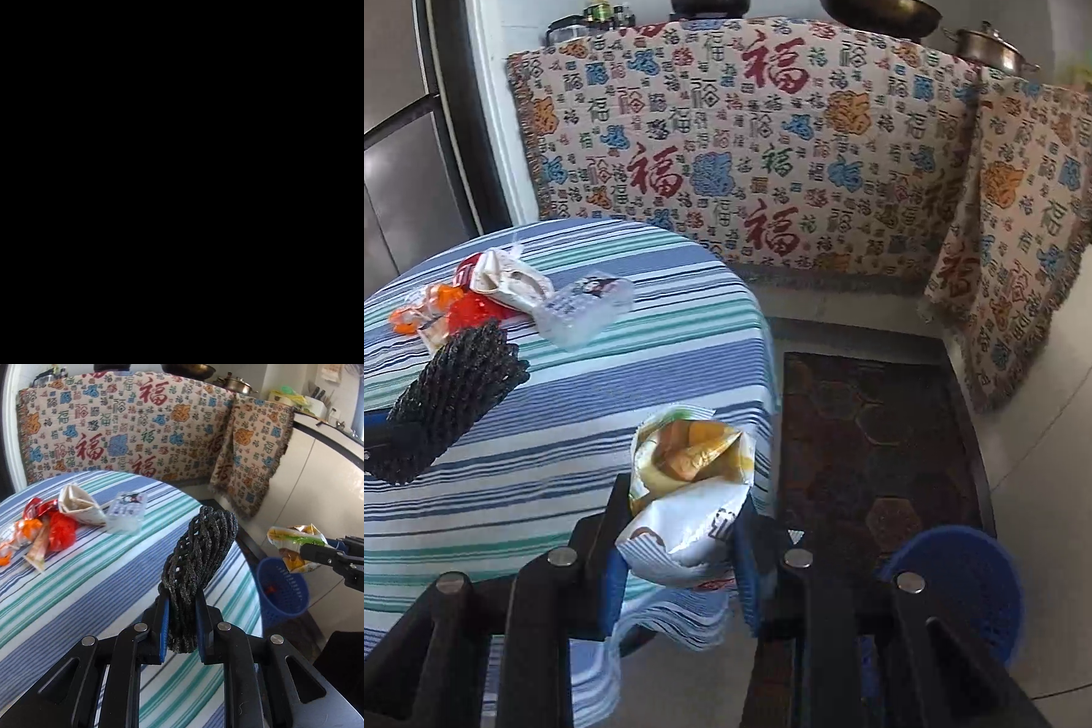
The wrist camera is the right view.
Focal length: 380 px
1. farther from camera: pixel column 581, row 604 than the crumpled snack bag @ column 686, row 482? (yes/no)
No
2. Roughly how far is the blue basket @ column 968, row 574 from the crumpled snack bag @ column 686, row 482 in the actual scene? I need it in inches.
Around 21.8 inches
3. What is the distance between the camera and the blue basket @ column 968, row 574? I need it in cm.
Around 40.8 centimetres
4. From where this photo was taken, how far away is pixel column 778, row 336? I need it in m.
Around 0.982 metres
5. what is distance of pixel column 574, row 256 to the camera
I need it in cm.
Around 45.3 centimetres
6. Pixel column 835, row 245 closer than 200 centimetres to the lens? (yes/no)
Yes
